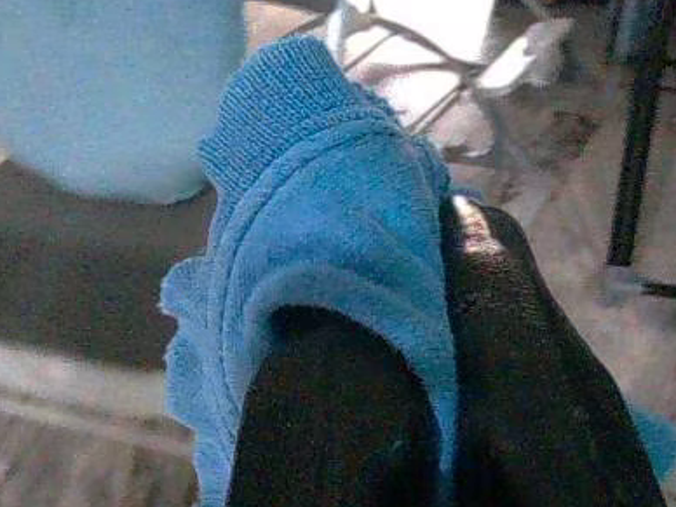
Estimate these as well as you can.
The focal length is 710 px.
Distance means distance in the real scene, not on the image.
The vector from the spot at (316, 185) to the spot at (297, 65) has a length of 0.8 in.
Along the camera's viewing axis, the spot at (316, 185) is 3.0 in out.
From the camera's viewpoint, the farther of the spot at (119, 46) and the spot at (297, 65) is the spot at (119, 46).
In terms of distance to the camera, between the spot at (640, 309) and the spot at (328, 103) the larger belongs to the spot at (640, 309).
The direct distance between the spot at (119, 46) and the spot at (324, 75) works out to 22.7 in.
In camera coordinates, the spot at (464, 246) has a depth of 3.1 in.
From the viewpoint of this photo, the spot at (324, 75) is 3.4 in away.
